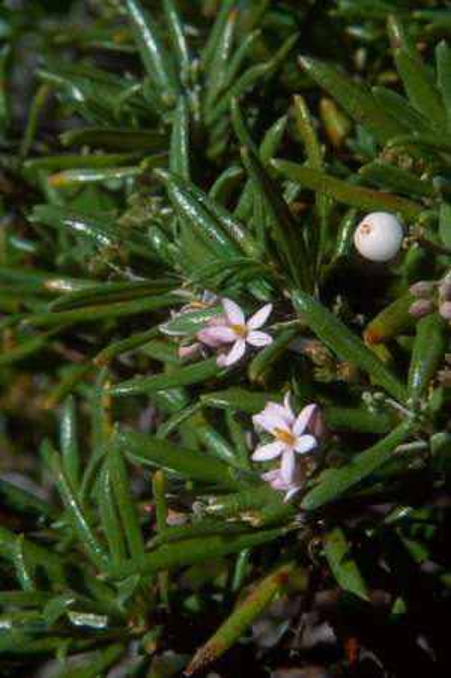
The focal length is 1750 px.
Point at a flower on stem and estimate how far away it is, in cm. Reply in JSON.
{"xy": [287, 441], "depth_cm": 21.7}
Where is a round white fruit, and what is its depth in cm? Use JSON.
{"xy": [379, 236], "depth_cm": 22.4}
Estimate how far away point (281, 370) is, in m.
0.232
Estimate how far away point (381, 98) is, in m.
0.230
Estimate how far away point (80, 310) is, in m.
0.251
